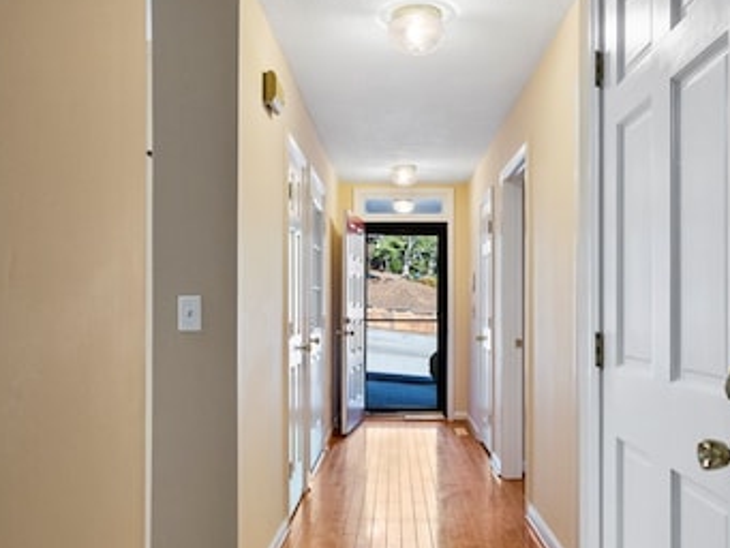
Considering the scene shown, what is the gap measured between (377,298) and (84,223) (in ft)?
24.0

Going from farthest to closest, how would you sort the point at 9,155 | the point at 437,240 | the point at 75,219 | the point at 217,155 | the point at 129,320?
the point at 437,240 > the point at 217,155 > the point at 129,320 > the point at 75,219 > the point at 9,155

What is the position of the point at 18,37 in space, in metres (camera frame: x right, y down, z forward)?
(-0.45, -0.31, 0.98)

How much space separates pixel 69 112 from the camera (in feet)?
3.69

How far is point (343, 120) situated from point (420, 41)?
1767 millimetres

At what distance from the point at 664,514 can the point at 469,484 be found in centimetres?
317

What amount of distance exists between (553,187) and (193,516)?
6.94 feet

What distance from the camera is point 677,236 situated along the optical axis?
4.46 feet

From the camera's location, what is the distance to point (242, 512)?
2546 millimetres

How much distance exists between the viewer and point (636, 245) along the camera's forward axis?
1590 millimetres

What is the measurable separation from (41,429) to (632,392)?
1189 mm

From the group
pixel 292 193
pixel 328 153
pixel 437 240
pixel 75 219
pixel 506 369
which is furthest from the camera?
pixel 437 240

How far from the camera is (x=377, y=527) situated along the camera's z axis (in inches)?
139

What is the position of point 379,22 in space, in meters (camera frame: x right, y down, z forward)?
(0.07, -1.09, 3.20)

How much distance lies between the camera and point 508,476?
4.57 metres

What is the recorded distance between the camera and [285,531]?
133 inches

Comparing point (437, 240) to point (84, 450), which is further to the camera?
point (437, 240)

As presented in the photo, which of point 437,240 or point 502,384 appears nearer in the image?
point 502,384

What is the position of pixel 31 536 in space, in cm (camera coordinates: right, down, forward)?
(-46, 36, 98)

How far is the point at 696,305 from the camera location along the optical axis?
128 centimetres

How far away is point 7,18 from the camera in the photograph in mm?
950

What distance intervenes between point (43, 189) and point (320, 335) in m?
4.16

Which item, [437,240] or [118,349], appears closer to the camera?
[118,349]
